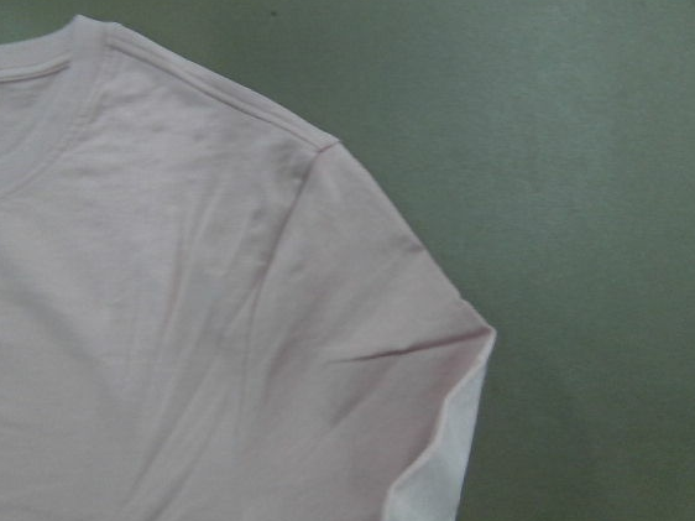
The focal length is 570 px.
the surface at column 409, row 104 depth (from camera)	25.9 cm
Euclidean the surface at column 392, row 488–the surface at column 85, row 32	26.4 cm
deeper object, the surface at column 333, row 4 vs the surface at column 392, row 488	the surface at column 333, row 4
the surface at column 199, row 68 observed depth	27.8 cm
depth to the surface at column 31, row 151	27.8 cm
distance between the surface at column 199, row 68 and the surface at column 31, row 151	9.3 cm
range to the surface at column 287, row 53	27.4 cm
3D distance between the surface at column 287, row 53 and the surface at column 333, row 4	3.4 cm
